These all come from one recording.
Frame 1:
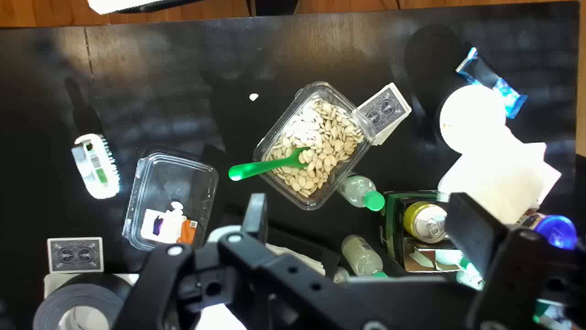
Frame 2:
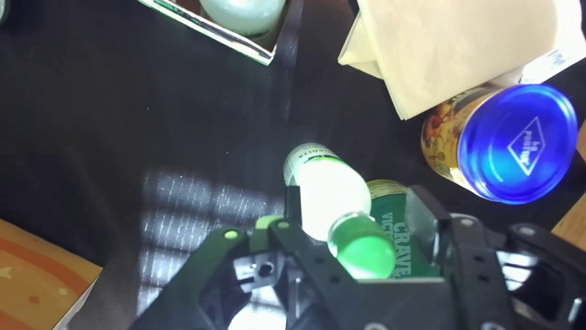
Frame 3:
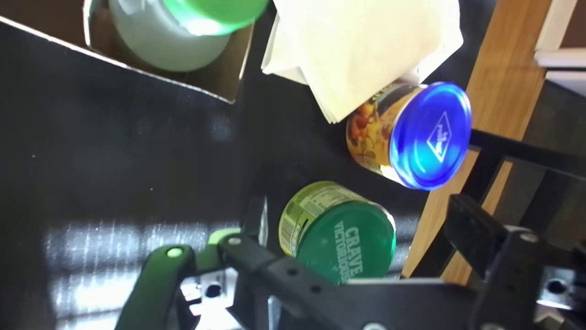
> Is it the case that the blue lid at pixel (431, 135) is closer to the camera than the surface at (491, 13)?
Yep
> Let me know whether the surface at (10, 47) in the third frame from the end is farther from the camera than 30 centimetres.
Yep
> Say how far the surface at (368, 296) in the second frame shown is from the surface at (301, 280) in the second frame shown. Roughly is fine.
2 centimetres
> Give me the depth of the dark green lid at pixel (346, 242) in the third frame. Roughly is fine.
26 centimetres
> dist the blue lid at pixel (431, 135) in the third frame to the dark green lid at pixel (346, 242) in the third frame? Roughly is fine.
11 centimetres
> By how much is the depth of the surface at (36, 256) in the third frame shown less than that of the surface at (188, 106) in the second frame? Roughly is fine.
5 centimetres
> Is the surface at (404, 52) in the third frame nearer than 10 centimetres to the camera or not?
Nope
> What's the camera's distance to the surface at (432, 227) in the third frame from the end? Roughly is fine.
51 centimetres
